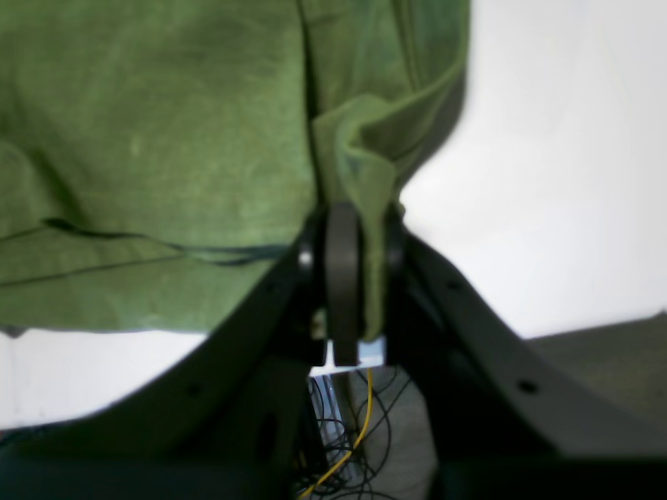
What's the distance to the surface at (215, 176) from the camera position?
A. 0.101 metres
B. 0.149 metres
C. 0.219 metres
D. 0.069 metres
B.
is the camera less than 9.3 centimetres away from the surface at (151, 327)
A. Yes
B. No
B.
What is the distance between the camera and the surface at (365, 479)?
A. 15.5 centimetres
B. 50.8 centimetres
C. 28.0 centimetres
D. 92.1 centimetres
D.
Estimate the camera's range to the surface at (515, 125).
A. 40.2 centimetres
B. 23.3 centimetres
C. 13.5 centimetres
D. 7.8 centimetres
C.
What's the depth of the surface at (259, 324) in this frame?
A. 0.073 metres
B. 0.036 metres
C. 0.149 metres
A.
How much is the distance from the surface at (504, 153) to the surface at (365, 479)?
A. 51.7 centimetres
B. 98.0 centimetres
B.
